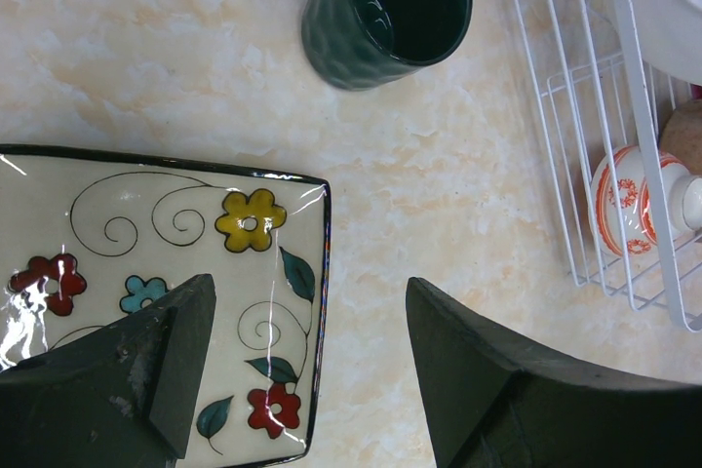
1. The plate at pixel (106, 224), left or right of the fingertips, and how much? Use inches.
left by 4.9 inches
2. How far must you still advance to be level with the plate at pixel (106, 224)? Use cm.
roughly 9.2 centimeters
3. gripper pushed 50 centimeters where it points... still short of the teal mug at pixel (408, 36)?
no
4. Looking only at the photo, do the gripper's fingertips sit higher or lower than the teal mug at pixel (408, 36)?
lower
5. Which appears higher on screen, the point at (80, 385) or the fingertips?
the fingertips
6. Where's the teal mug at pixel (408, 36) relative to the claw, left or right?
right
